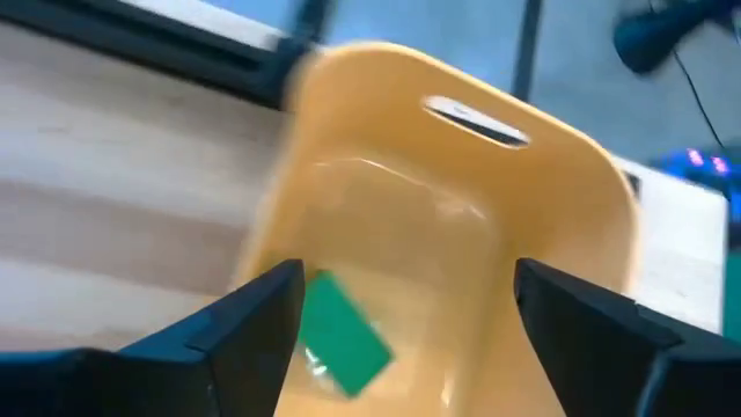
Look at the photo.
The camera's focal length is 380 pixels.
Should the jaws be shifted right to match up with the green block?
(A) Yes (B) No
(B)
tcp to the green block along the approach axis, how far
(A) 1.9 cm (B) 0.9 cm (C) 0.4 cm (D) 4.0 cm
(D)
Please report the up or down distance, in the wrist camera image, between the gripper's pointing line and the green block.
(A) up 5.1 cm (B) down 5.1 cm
(B)
